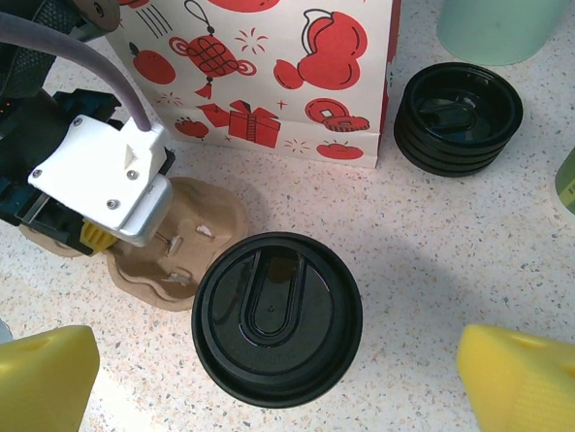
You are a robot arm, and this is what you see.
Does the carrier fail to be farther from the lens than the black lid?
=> no
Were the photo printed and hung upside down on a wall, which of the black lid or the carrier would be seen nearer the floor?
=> the carrier
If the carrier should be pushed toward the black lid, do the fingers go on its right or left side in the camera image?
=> left
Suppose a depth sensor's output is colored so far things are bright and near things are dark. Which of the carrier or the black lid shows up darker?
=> the black lid
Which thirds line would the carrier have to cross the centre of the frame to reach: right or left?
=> right
